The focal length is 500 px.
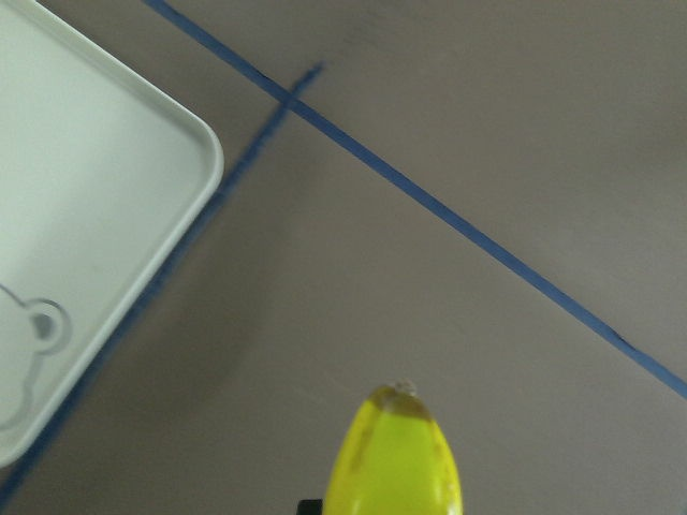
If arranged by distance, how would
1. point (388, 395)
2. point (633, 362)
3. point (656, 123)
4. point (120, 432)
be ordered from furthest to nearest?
point (656, 123) → point (633, 362) → point (120, 432) → point (388, 395)

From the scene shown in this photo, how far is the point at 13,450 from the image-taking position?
0.314 metres

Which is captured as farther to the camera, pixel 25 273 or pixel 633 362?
pixel 633 362

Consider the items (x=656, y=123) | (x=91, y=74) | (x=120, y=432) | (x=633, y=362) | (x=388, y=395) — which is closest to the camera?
(x=388, y=395)

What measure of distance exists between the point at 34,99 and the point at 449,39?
30.3 cm

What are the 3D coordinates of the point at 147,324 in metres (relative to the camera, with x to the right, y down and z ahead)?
(-0.132, 0.043, 0.335)

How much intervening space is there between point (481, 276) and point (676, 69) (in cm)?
24.5

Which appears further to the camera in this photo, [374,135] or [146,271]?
[374,135]

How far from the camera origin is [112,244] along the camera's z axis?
33.6 cm

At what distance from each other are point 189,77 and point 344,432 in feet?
0.896

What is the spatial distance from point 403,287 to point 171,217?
0.169 meters

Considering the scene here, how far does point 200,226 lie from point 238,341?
8.4 centimetres

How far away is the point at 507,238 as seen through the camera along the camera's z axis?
0.373 m

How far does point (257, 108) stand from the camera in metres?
0.361

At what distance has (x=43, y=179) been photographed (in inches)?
13.23

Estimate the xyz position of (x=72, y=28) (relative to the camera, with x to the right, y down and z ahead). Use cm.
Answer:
(-18.7, -16.0, 34.2)

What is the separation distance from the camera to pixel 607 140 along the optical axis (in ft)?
1.286

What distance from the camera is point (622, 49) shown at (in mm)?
403

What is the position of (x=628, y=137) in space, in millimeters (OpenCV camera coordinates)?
(225, -97, 395)

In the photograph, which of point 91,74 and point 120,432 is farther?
point 91,74

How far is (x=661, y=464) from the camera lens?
0.366 meters

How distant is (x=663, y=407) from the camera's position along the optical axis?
372 mm

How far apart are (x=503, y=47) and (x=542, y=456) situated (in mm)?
309
